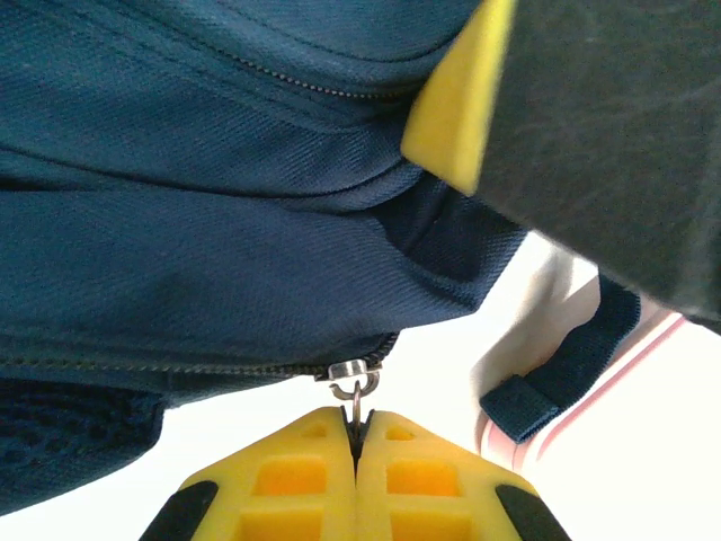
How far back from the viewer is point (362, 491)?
61 mm

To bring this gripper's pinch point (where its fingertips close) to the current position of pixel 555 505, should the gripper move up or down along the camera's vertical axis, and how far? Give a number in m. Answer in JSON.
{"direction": "down", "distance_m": 0.048}

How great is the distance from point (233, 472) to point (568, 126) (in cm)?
7.1

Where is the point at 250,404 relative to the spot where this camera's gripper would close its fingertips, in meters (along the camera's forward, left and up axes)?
(0.030, 0.030, -0.002)

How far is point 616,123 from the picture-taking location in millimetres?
61

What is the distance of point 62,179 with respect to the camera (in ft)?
0.281

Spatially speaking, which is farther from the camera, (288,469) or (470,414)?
(470,414)

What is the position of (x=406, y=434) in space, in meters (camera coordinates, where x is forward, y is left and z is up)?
(0.080, -0.010, -0.029)

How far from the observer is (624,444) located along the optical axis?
16.2 centimetres

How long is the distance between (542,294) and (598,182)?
109 mm

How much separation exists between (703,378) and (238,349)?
0.185 metres

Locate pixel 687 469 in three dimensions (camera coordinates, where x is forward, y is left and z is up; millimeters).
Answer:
(181, -138, -81)

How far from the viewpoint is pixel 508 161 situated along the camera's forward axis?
7.0 cm

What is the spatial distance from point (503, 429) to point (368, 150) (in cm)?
9.6

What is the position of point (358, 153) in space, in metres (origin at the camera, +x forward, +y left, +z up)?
(0.105, -0.001, 0.029)

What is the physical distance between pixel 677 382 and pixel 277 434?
165 mm

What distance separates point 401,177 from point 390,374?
0.211 feet

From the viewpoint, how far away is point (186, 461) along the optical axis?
0.119m

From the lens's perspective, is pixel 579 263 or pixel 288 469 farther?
pixel 579 263

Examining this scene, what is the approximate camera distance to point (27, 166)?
8.3cm

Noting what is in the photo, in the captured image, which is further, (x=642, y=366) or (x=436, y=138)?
(x=642, y=366)

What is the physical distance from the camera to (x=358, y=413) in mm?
87

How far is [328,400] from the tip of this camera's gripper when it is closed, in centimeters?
4.2

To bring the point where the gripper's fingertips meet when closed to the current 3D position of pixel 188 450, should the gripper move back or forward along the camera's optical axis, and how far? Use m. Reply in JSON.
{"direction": "forward", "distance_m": 0.025}

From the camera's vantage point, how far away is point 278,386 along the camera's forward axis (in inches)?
5.04
